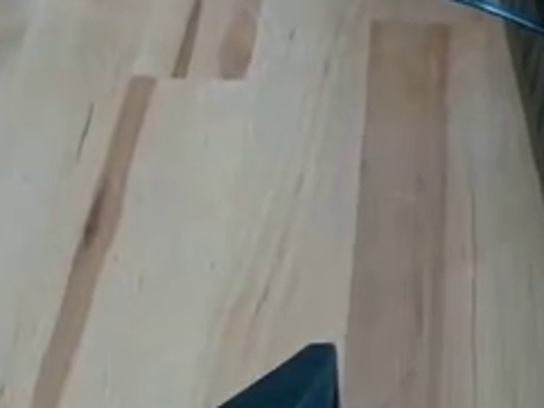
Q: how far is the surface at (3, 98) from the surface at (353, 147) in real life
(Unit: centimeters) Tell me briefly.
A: From the surface at (353, 147) to the surface at (3, 98) it is 12.7 centimeters.
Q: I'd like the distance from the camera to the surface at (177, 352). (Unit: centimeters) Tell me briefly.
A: The distance from the camera to the surface at (177, 352) is 22.4 centimeters.
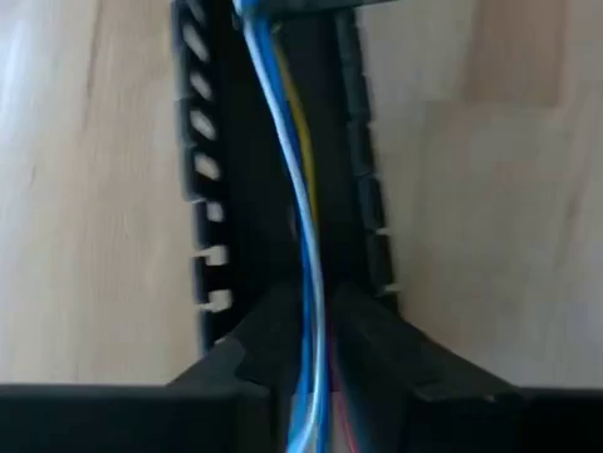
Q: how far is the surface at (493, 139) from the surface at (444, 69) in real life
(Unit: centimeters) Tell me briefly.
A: From the surface at (444, 69) to the surface at (493, 139) it is 2.9 centimeters.
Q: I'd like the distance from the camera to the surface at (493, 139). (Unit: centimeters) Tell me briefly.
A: The distance from the camera to the surface at (493, 139) is 14.2 centimeters.
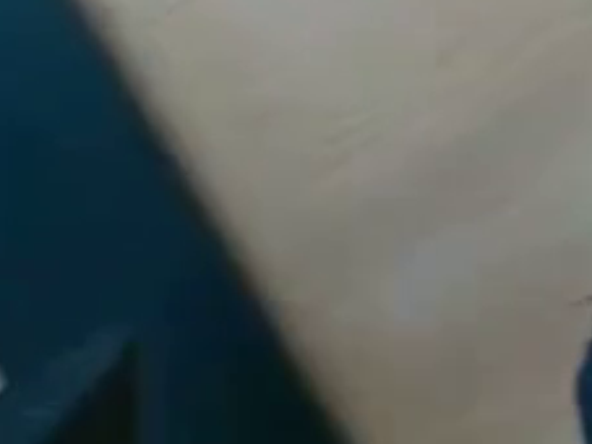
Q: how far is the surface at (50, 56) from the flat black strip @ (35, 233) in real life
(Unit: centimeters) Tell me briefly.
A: From the flat black strip @ (35, 233) to the surface at (50, 56) it is 3.5 centimeters.
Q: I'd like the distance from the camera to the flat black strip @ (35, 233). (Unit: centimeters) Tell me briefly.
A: The distance from the camera to the flat black strip @ (35, 233) is 16.5 centimeters.
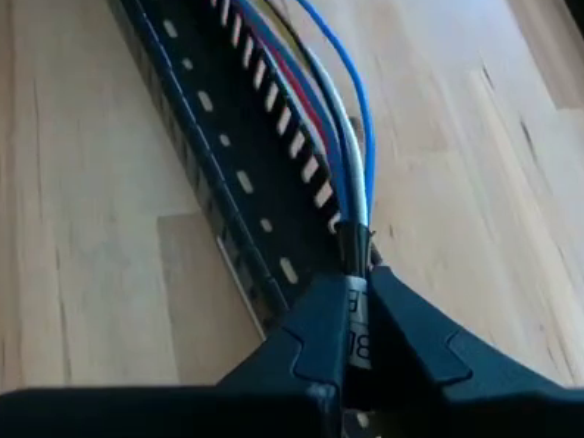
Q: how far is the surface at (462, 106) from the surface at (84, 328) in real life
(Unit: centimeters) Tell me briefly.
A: From the surface at (84, 328) to the surface at (462, 106) it is 24.5 centimeters.
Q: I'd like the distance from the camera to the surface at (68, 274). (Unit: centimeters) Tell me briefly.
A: The distance from the camera to the surface at (68, 274) is 21.3 centimeters.
